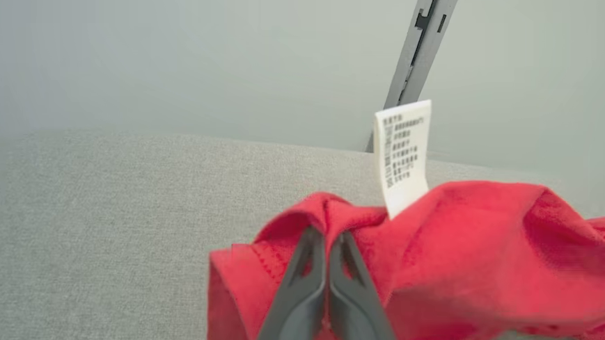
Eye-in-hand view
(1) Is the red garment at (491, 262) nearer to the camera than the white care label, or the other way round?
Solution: In this photo, of the white care label and the red garment at (491, 262), the one closer to the camera is the white care label.
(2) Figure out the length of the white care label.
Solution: The longest side of the white care label is approximately 3.2 centimetres.
